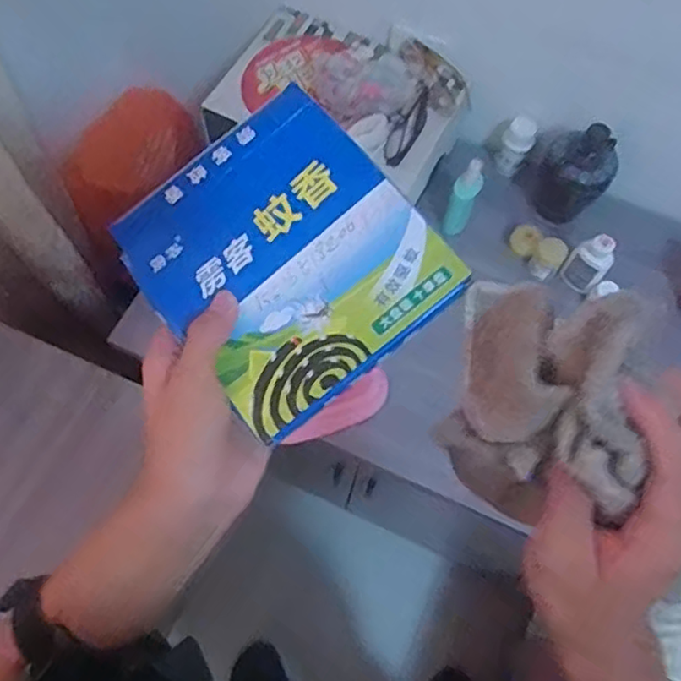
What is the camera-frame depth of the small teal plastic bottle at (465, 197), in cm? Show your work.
Edges: (480, 158), (446, 236)
Actual size parallel to the image plane ≈ 12.2 cm
Apparent size = √((480 - 446)² + (236 - 158)²) = 85 px
Focal length ≈ 630 px
Depth = focal length · actual size / apparent size = 630 · 12.2 / 85 = 90.4 cm
